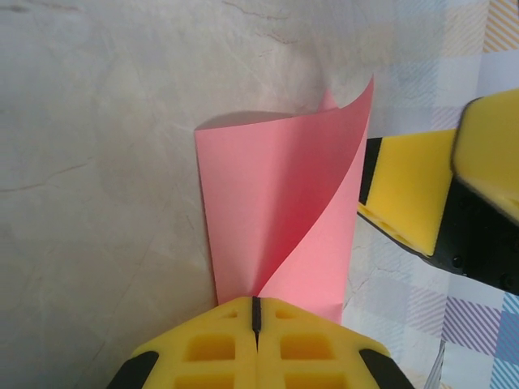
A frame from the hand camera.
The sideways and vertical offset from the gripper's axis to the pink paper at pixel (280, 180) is 0.01 metres right and 0.03 metres up.
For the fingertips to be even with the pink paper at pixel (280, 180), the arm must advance 0.02 metres.
